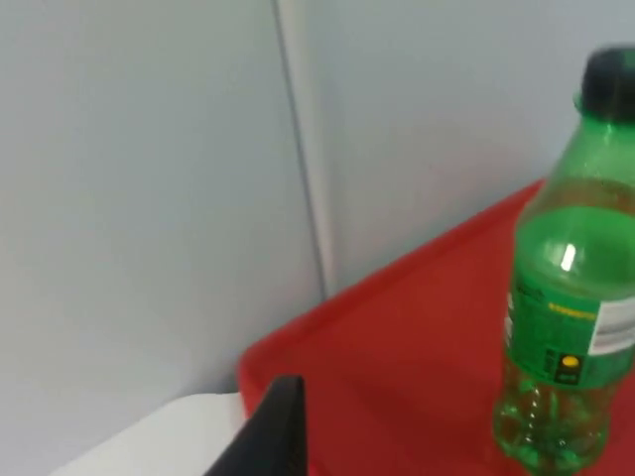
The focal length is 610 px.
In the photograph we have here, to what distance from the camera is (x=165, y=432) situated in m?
0.403

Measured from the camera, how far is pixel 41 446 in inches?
14.43

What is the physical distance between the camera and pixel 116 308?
0.344m

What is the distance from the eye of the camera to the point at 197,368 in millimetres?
419

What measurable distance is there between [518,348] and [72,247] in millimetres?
224

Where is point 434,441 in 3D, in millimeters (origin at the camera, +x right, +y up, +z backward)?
(69, -119, -376)

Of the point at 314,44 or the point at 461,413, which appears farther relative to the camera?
the point at 461,413

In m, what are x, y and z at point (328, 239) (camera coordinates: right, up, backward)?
(0.005, 0.007, -0.433)

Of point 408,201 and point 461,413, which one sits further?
point 408,201

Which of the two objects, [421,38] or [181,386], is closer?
[421,38]

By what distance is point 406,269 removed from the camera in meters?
0.487

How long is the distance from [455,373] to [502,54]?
234mm

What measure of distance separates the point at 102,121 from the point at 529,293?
0.672 ft

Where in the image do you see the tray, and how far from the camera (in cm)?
(397, 346), 43.6 cm

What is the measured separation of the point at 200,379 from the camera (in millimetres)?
427

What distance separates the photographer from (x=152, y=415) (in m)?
0.414

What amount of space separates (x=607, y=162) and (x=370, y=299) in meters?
0.267

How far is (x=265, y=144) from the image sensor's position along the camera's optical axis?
348mm
